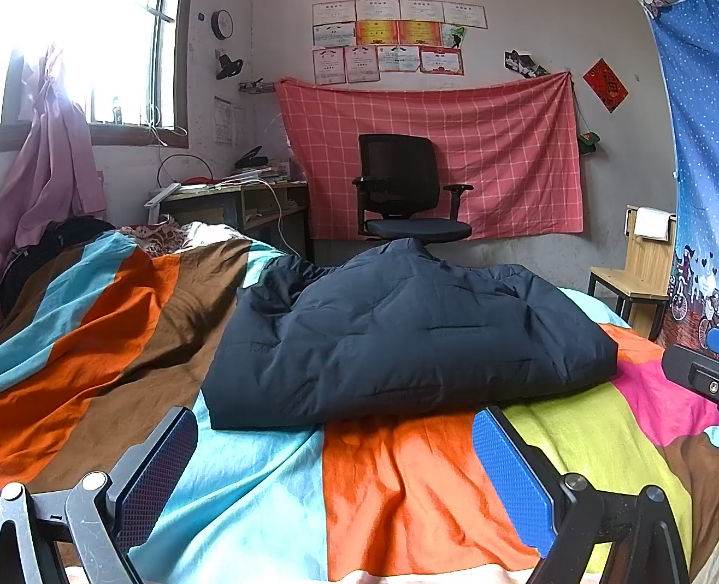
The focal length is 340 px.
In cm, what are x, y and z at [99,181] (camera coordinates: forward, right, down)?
(70.9, -73.8, -33.7)

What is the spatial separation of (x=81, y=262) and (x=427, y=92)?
6.417 ft

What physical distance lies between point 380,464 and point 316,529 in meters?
0.103

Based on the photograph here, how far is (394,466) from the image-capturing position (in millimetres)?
305

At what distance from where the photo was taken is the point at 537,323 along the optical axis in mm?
391

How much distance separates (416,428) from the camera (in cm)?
33.3

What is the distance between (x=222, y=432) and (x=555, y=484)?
0.355m

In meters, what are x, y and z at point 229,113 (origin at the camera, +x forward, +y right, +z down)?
(1.590, -0.707, -1.021)

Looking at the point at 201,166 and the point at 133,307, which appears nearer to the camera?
the point at 133,307

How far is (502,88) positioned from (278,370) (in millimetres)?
2172

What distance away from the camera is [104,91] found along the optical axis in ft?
2.614

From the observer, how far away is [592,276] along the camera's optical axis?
1.179 m

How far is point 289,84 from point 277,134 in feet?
1.117

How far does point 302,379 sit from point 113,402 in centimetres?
27.2

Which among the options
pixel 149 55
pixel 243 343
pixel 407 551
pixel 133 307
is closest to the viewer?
pixel 407 551

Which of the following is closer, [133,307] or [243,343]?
[243,343]

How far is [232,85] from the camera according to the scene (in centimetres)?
157.7

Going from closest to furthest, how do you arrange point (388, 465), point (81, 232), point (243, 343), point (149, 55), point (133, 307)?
point (388, 465)
point (243, 343)
point (133, 307)
point (81, 232)
point (149, 55)

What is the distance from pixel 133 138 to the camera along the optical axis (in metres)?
0.889

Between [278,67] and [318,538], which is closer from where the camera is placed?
[318,538]

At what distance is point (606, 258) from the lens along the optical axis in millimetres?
1919

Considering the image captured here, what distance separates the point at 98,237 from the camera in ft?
1.980

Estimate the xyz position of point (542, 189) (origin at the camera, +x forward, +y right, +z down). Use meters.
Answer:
(1.877, 1.203, -0.676)
